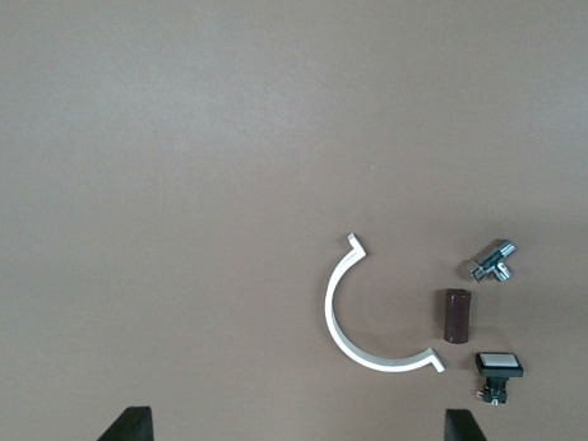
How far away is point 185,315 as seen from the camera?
24.60 inches

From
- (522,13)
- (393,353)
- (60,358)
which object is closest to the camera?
(522,13)

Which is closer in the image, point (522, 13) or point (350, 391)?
point (522, 13)

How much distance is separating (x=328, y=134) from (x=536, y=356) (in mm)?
370

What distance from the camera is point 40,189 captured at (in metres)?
0.625

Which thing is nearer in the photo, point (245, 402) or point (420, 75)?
point (420, 75)

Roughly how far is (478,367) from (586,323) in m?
0.141

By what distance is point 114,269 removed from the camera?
0.628 metres

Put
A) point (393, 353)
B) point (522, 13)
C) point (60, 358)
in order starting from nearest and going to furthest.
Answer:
point (522, 13)
point (393, 353)
point (60, 358)

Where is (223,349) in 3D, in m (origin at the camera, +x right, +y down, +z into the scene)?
(-0.088, 0.164, 0.625)

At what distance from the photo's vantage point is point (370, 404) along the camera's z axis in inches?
24.10

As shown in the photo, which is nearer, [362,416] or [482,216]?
[482,216]

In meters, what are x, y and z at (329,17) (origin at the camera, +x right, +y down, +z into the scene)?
(0.040, -0.224, 0.557)

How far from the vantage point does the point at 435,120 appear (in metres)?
0.558

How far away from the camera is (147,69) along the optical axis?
59.0 centimetres

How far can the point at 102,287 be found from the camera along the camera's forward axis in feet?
2.076

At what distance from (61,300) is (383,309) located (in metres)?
0.406

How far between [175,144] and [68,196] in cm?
15.0

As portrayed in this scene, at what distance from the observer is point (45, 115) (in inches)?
24.11

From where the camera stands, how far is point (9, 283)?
0.647 meters

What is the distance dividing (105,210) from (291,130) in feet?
0.813

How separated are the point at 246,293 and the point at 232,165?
0.157m

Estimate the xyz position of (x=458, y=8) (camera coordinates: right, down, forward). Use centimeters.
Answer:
(18.0, -23.1, 53.9)
